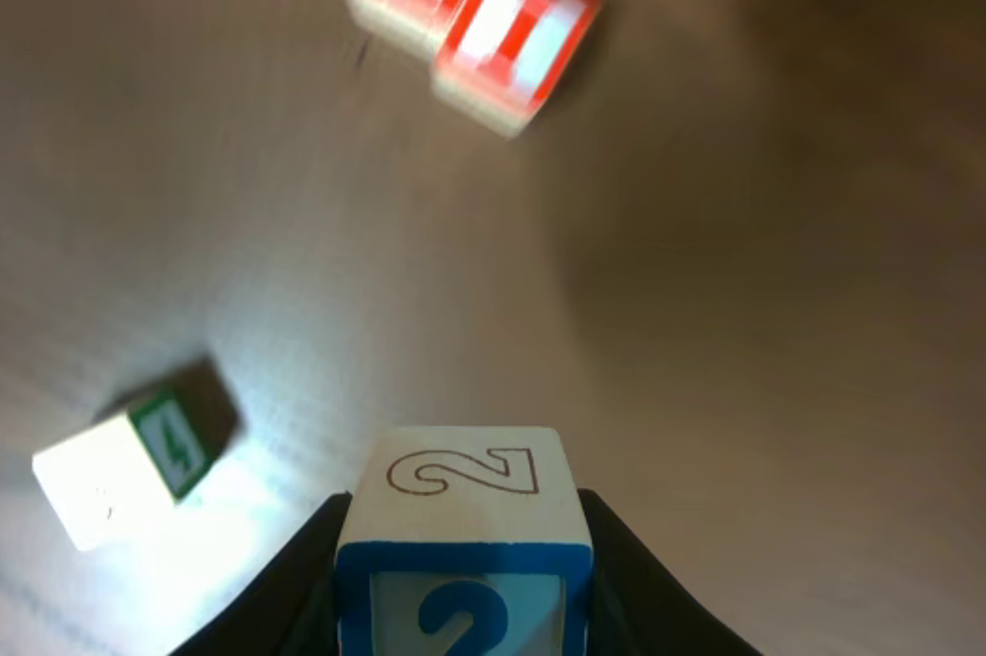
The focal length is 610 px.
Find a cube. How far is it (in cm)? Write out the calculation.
Pixel: (121, 470)
Opposite edges: (101, 423), (150, 523)
Size in pixels = √((150 - 101)² + (523 - 423)²) = 111 px
Physical size ≈ 3.1 cm
Depth = focal length × physical size / size in pixels = 610 × 3.1 / 111 = 17.0 cm
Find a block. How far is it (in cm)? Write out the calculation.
Pixel: (464, 549)
Opposite edges: (340, 541), (589, 541)
Size in pixels = 589 - 340 = 249 px
Physical size ≈ 2.9 cm
Depth = focal length × physical size / size in pixels = 610 × 2.9 / 249 = 7.1 cm
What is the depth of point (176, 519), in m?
0.199
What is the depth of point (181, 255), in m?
0.186
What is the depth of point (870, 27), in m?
0.180
